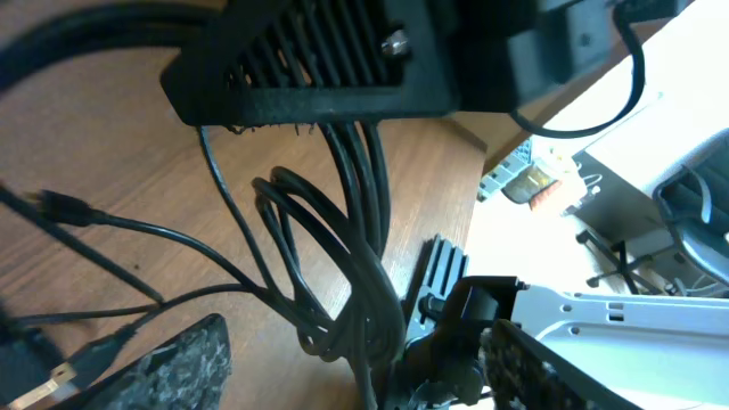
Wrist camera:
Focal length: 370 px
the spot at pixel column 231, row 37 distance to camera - 9.7 cm.
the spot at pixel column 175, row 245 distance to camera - 37.5 cm.
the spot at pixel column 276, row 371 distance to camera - 35.0 cm.
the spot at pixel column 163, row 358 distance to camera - 6.8 cm.
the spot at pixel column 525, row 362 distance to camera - 8.1 cm.
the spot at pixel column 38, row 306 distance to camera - 29.6 cm.
